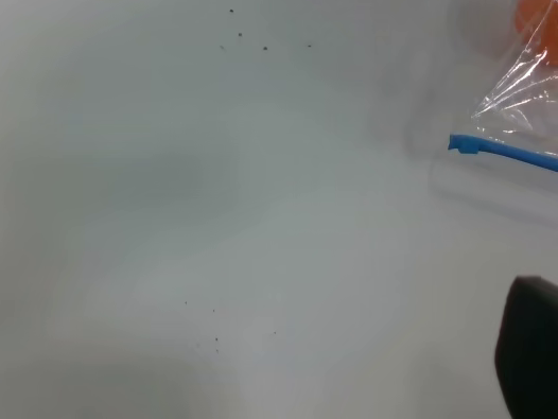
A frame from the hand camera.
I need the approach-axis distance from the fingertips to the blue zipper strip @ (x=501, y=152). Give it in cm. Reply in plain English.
Moving straight along its axis, the tool tip reaches the level of the blue zipper strip @ (x=501, y=152) after 29.1 centimetres.
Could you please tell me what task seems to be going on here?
It looks like a task involving a clear plastic bag with a blue zipper, though the exact goal isn't clear.
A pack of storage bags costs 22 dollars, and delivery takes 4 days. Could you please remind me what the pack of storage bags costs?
22 dollars
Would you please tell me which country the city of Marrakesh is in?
Morocco
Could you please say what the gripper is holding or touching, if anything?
Nothing that can be seen.
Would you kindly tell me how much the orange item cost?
I'm sorry, but the photo can't tell me what it cost.
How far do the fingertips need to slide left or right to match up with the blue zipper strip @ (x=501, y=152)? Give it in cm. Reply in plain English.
The sideways correction needed to align the end effector with the blue zipper strip @ (x=501, y=152) is 17.9 centimetres to the right.
